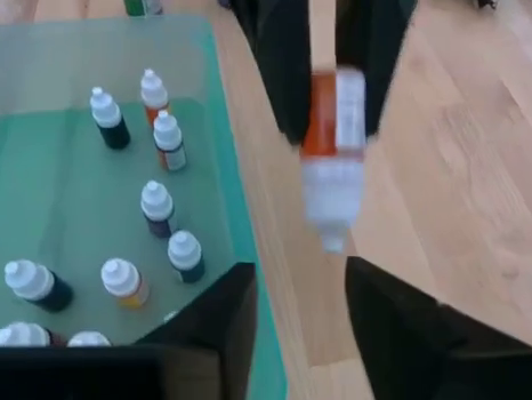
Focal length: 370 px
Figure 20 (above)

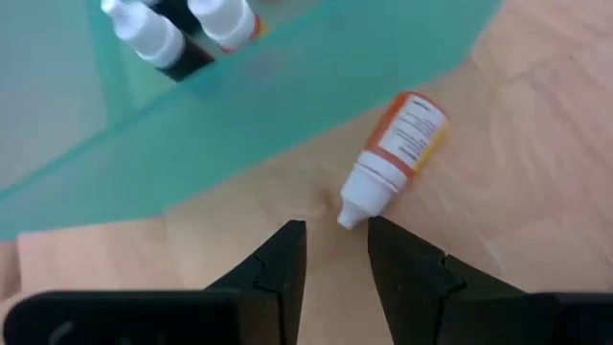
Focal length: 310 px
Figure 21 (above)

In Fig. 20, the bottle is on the left.
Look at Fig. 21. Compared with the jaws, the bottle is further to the right in the image.
